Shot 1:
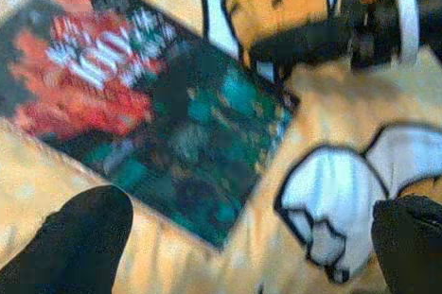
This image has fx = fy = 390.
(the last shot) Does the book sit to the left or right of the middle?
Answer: left
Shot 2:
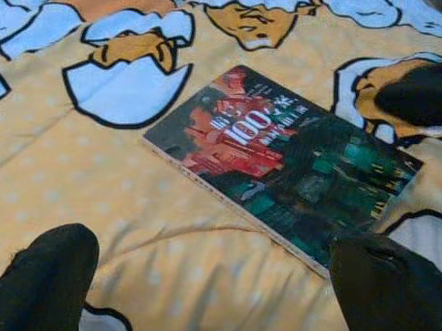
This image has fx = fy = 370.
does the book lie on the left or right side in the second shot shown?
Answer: right
